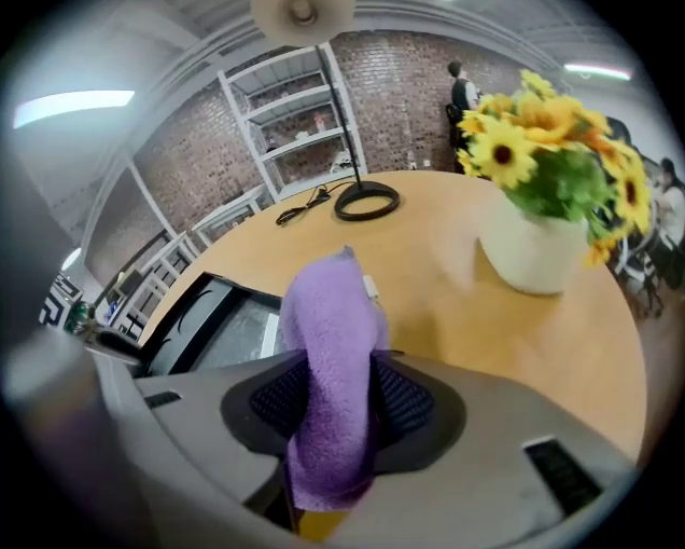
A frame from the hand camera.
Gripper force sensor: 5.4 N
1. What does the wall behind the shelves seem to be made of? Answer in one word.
Brick
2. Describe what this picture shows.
A gripper holds a piece of cloth over a round table with a pot of flowers, a lamp and a black tray-like object on it, with shelves and people in the background.
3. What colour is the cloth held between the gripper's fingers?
The cloth is purple.
4. Can you tell how far pixel column 408, row 362 is from the camera in cm? Just the number.
7
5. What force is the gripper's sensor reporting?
5.4 N
